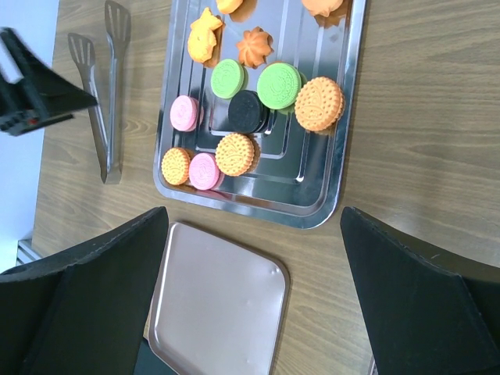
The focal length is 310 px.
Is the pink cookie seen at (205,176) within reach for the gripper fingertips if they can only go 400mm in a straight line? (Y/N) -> Y
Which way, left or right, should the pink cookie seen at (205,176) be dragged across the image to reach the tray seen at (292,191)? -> right
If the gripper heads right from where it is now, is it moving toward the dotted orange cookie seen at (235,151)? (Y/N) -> N
